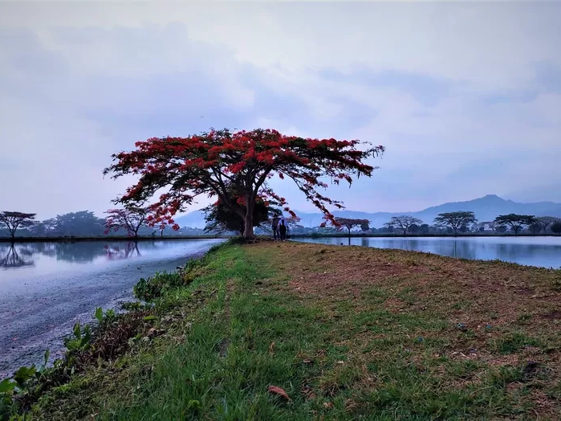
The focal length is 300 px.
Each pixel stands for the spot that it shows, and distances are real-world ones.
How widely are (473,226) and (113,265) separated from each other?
44.9 metres

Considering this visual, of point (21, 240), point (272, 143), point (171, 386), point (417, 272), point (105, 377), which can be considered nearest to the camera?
point (171, 386)

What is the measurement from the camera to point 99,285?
740 cm

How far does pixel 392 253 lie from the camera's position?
21.9 ft

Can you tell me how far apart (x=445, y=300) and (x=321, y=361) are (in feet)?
6.03

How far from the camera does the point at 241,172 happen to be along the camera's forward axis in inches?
565

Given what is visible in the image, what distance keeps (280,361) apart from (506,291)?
2.74 m

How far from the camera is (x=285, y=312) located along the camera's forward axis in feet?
10.9

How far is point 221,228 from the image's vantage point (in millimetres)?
26941

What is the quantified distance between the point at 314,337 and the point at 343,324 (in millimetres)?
385

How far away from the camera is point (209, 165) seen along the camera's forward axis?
1246 cm

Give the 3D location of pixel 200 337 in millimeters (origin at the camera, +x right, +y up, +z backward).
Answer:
(-713, -1123, -2703)

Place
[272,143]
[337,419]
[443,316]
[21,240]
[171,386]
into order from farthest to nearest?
[21,240] → [272,143] → [443,316] → [171,386] → [337,419]

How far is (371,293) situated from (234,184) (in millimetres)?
11988

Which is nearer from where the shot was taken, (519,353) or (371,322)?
(519,353)

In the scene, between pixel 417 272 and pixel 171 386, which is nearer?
pixel 171 386

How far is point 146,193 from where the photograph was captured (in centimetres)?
1365

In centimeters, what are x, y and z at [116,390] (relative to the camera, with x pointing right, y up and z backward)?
(-109, -120, -204)

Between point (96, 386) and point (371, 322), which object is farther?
point (371, 322)

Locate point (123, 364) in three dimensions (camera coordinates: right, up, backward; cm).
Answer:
(-129, -126, -250)

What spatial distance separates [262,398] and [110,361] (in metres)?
1.71

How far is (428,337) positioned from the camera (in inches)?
94.3

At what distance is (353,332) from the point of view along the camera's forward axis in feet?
8.80
